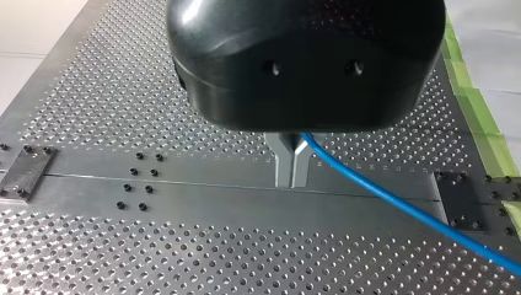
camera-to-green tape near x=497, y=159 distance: 58.9 centimeters
